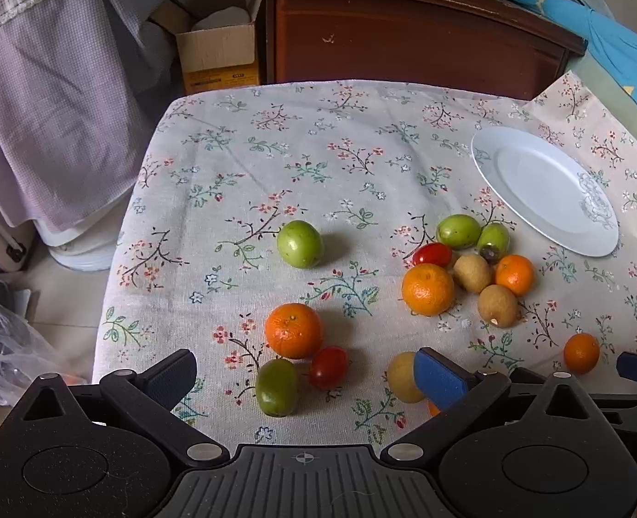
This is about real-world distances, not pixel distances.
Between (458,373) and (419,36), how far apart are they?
0.42 metres

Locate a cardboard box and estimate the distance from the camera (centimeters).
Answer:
(218,44), 44.2 centimeters

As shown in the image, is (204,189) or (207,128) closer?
(204,189)

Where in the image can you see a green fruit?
(277, 387)

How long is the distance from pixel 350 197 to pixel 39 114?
1.533 feet

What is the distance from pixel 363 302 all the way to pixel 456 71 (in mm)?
379

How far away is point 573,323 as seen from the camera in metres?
0.22

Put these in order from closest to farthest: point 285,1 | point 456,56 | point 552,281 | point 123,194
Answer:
point 552,281 < point 285,1 < point 456,56 < point 123,194

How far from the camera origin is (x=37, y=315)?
0.52 meters

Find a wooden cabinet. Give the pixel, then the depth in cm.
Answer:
(396, 30), 35.0 cm

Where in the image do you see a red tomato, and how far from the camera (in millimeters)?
[327,367], 176 millimeters

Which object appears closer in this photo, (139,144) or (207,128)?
(207,128)

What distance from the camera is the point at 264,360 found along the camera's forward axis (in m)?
0.19

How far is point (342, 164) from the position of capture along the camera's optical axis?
311mm

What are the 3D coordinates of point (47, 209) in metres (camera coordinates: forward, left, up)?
(0.421, 0.434, 0.084)

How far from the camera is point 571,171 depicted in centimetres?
34.1

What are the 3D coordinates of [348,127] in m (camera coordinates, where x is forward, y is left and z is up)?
(0.349, -0.032, 0.141)

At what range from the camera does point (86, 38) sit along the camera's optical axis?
31.3cm

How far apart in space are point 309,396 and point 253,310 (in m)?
0.07

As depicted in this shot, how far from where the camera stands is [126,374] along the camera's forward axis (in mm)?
90

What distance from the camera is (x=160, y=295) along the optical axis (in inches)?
8.21
